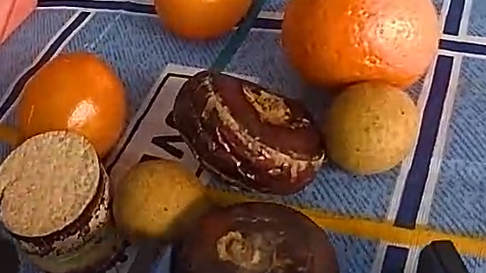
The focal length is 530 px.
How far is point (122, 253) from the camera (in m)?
0.14
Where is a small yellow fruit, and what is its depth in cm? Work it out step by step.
Pixel: (372, 121)
Opposite edges: (355, 174), (385, 84)
Size in the image = sqrt((385 - 355)^2 + (174 - 84)^2) = 95 px
Physical size: about 2.6 cm
Distance from the camera = focal length * physical size / size in the image = 530 * 2.6 / 95 = 14.5 cm
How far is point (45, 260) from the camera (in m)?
0.13
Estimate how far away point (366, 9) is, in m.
0.14
